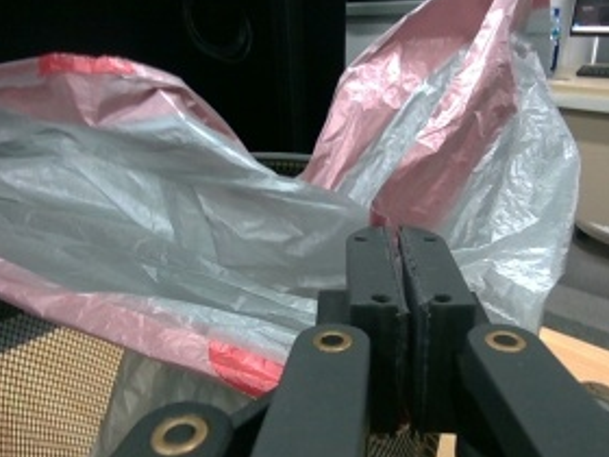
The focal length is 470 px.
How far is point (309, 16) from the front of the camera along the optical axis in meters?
1.630

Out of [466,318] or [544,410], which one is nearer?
[544,410]

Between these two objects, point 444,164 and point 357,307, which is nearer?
point 357,307

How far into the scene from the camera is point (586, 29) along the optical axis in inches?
62.25

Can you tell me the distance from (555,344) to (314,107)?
1.387 meters

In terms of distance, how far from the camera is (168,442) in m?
0.058

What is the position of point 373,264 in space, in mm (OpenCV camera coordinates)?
(15, 8, 103)

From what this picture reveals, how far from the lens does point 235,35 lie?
5.452 ft

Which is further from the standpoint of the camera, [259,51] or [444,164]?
[259,51]

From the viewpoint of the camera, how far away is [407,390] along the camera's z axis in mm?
84

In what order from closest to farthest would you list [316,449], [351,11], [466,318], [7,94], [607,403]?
[316,449] < [466,318] < [7,94] < [607,403] < [351,11]

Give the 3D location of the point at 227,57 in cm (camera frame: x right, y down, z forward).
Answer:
(-26.0, -58.3, 165.2)

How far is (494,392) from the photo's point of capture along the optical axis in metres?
0.060

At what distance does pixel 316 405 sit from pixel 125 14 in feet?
5.101

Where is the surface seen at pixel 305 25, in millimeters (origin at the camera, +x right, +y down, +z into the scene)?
(7, -702, 1644)

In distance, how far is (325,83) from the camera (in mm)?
1700

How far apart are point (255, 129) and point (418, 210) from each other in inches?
67.42

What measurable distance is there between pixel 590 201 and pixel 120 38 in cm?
149.0

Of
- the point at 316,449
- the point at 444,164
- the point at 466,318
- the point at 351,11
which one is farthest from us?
the point at 351,11

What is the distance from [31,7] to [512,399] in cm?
147.4

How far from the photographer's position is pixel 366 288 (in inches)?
3.50

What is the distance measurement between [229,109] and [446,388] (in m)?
1.731

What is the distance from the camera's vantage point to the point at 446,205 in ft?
0.531
